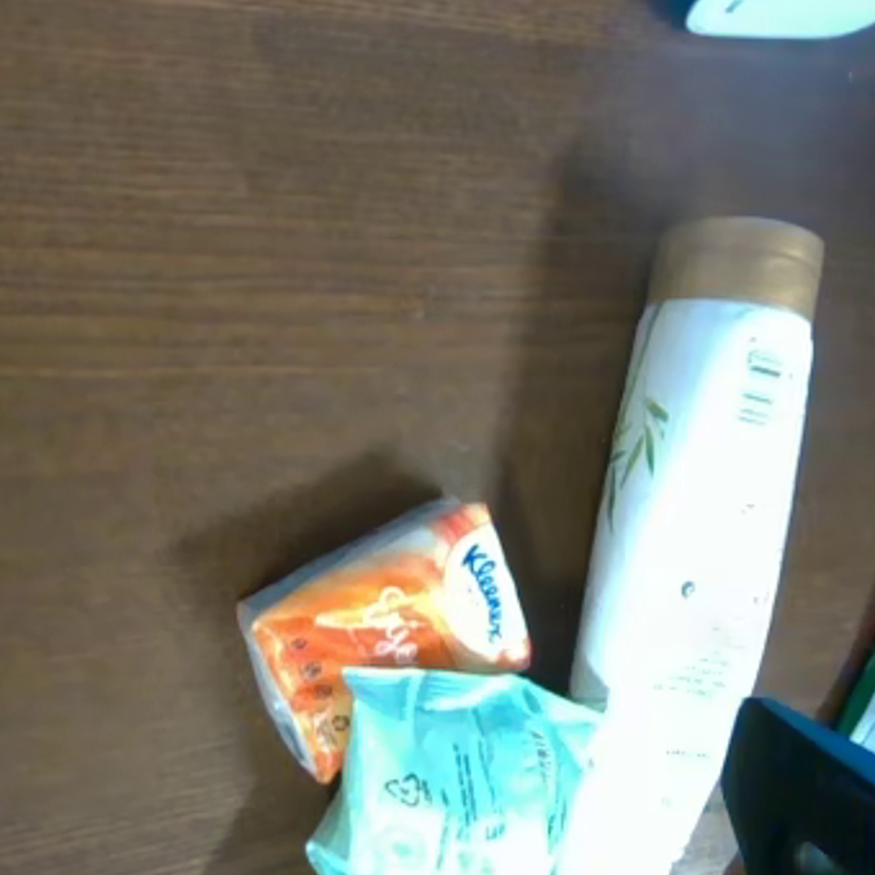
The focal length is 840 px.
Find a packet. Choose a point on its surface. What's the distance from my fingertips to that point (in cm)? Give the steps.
Where the fingertips would meet: at (310, 751), depth: about 9.5 cm
Packet: at (433, 842), depth: about 21.3 cm
Forward = object depth - fingertip depth = 21.3 - 9.5 = 11.8 cm
Right of the fingertips: about 3.0 cm
Down from the fingertips: about 6.6 cm
Total distance = sqrt(forward^2 + right^2 + down^2) = sqrt(11.8^2 + 3.0^2 + 6.6^2) = 13.8 cm
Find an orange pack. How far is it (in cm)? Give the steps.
Location: (405, 598)
Edges: (266, 700), (508, 573)
Span in pixels = sqrt((508 - 266)^2 + (700 - 573)^2) = 273 px
Physical span: about 7.6 cm
Depth = focal length * physical span / span in pixels = 840 * 7.6 / 273 = 23.4 cm
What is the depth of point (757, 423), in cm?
24.2
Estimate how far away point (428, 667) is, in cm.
23.0
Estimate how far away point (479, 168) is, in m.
0.266
